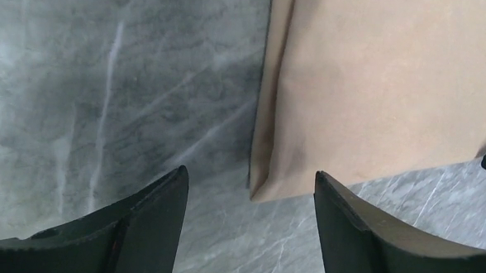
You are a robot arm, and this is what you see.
**Check whether the tan cloth at (405, 61) lies right of the TCP. (yes/no)**
yes

**If I'm looking through this camera, how far away is the tan cloth at (405, 61), in inches?**
7.6 in

